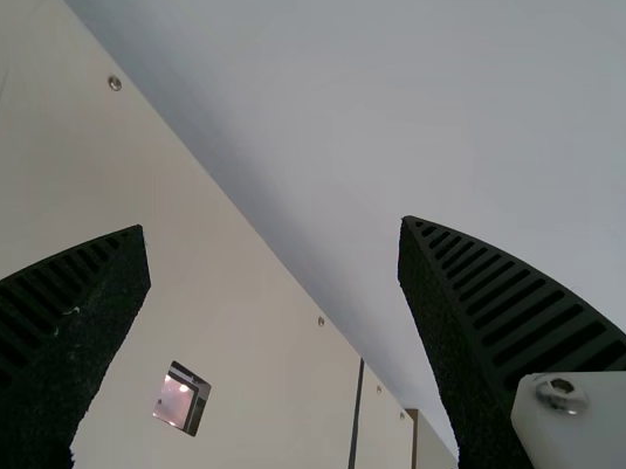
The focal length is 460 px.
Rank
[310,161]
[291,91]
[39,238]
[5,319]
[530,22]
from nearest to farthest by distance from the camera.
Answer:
[5,319] → [39,238] → [530,22] → [291,91] → [310,161]

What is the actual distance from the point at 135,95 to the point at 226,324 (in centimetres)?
25.5

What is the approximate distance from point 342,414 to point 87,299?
2.204 ft

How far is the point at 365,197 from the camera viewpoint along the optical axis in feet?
1.858

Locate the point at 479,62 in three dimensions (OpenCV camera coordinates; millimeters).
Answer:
(153, -159, 415)

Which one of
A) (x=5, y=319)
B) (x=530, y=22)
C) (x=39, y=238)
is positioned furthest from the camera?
(x=530, y=22)

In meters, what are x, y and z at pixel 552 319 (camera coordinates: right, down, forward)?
(0.044, 0.016, 0.084)

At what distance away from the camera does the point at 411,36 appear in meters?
0.407

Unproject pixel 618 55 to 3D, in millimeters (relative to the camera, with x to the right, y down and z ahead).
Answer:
(267, -156, 392)

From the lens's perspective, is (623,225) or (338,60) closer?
(338,60)

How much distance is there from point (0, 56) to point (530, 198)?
1.730 ft

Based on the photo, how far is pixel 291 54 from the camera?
1.428ft

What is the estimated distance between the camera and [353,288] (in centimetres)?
72.0

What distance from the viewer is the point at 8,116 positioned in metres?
0.325

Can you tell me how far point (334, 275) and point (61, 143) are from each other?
1.431 feet

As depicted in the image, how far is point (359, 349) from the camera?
86.1 centimetres

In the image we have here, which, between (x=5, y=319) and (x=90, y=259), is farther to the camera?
(x=90, y=259)

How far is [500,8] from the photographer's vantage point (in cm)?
37.7

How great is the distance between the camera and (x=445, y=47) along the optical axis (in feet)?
1.344

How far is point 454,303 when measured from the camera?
0.094 m

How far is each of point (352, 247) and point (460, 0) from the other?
0.352 m

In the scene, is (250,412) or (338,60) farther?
(250,412)

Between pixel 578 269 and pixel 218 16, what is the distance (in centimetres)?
53.8
